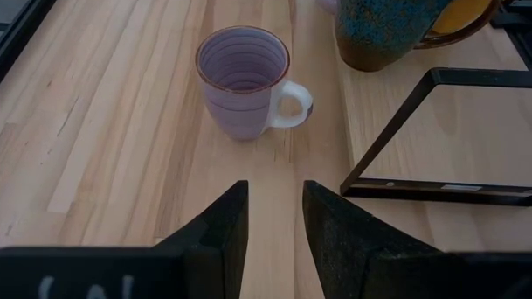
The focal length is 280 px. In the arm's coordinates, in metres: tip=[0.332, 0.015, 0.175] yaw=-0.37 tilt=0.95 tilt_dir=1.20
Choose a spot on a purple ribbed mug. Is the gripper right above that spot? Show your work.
Purple ribbed mug: at (241, 83)
Spot straight below the gripper: (266, 280)
Offset right in the image ≈ -0.026 m
Offset up in the image ≈ 0.186 m
Image right, in the arm's axes = (cos(yaw), sin(yaw)) = (cos(-0.37), sin(-0.37)) = (0.932, -0.362)
Image up, in the arm's axes = (-sin(yaw), cos(yaw)) = (0.362, 0.932)
Move = offset right × image right + offset up × image up = -0.026 × (0.932, -0.362) + 0.186 × (0.362, 0.932) = (0.043, 0.183) m
Target = tip + move = (0.332, 0.015) + (0.043, 0.183) = (0.375, 0.198) m
Distance to move = √(0.043² + 0.183²) = 0.188 m
Lined up (within 0.02 m)? 0.188 ≥ 0.02, so no
